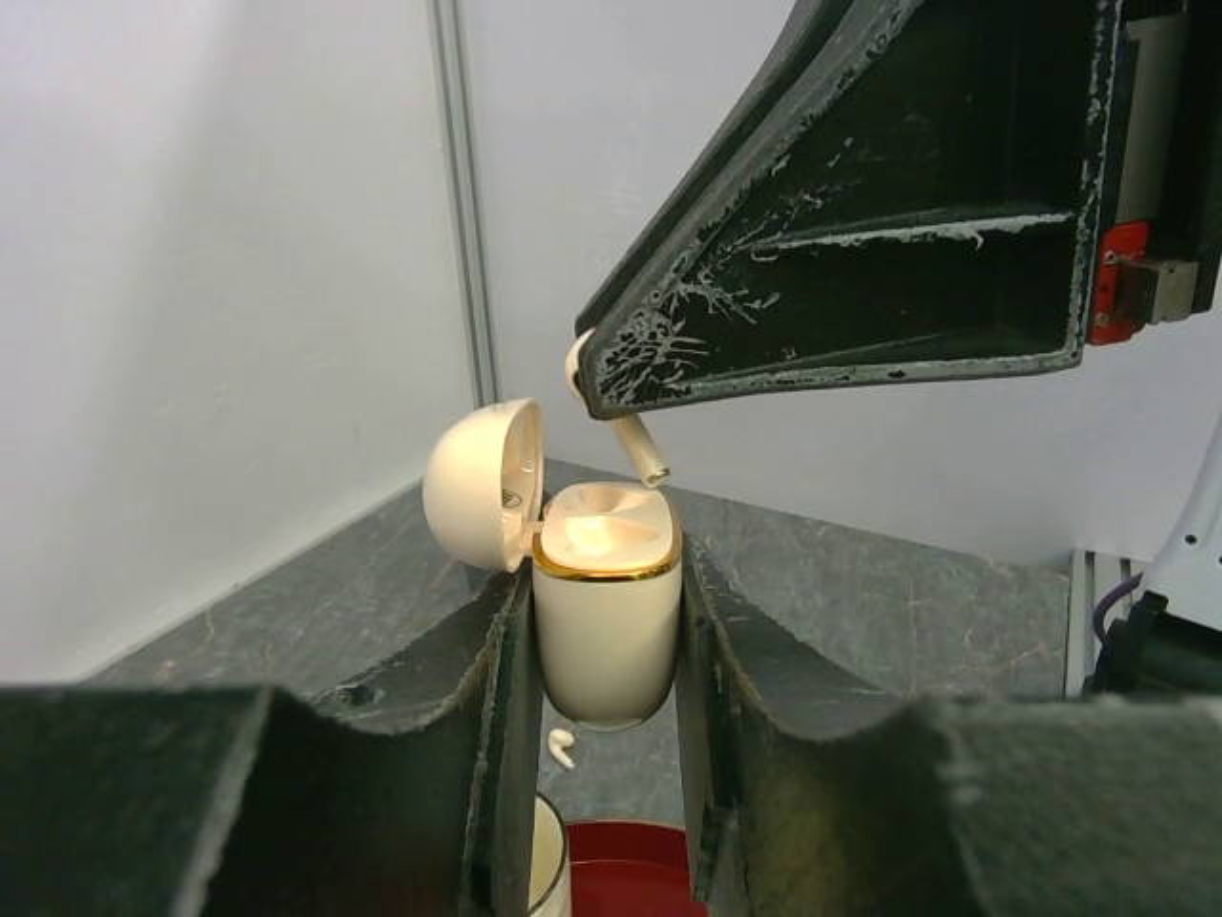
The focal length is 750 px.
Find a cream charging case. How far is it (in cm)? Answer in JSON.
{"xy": [604, 545], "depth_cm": 11.1}
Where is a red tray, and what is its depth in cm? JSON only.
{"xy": [631, 864], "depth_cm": 44.2}
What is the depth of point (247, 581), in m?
0.740
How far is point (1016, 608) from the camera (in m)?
0.664
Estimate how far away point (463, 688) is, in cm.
7.7
